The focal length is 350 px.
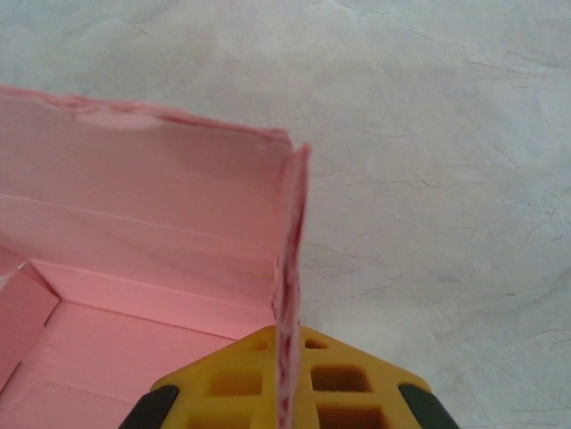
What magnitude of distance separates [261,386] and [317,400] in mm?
13

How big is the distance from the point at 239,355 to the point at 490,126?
0.24 meters

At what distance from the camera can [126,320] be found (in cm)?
20.3

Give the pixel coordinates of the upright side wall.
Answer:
(292, 232)

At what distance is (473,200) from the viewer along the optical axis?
21.8 centimetres

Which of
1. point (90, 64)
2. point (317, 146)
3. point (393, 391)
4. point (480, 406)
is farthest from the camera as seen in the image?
point (90, 64)

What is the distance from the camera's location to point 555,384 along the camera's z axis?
178mm

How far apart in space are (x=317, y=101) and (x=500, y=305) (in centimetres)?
17.4

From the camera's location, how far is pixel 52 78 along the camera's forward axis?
10.93 inches

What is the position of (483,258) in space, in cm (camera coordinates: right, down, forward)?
(11.9, 2.5, 20.4)

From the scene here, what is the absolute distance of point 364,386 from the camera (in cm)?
6.6

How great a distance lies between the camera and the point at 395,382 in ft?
0.21

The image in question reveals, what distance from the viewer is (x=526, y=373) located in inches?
7.13

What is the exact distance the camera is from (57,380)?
0.614 feet

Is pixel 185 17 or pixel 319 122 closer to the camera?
pixel 319 122

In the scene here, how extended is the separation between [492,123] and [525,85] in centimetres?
4.4

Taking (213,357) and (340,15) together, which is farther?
(340,15)

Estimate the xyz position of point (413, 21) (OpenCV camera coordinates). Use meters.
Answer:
(0.105, -0.154, 0.276)
